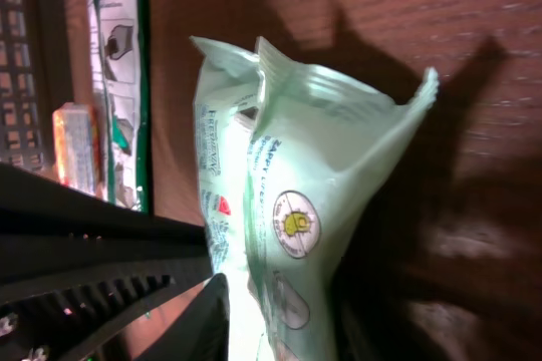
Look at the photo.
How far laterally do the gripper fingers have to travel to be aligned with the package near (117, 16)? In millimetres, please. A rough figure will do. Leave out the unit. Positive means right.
-98
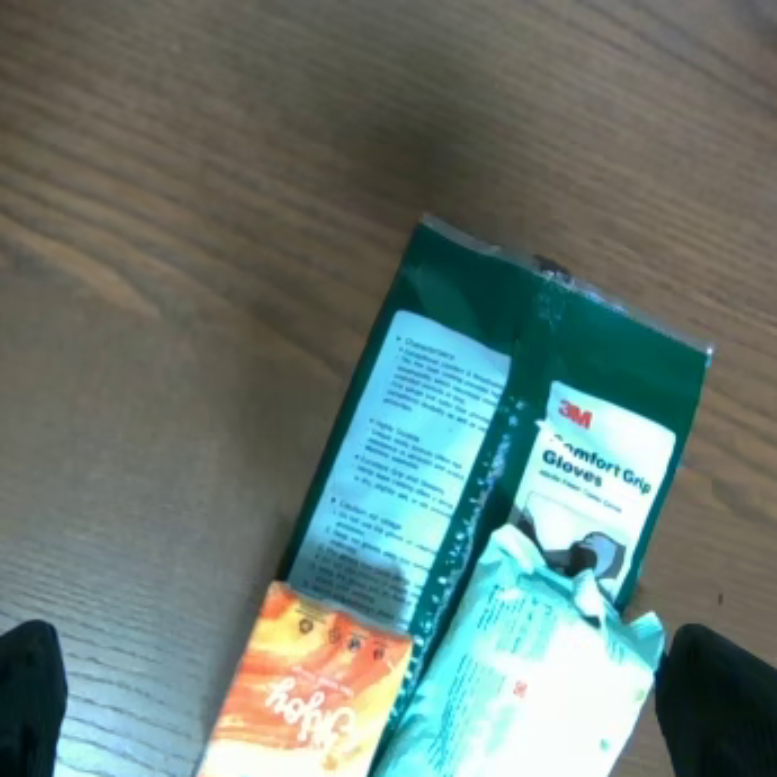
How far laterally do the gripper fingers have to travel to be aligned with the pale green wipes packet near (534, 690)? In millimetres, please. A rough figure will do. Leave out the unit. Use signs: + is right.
61
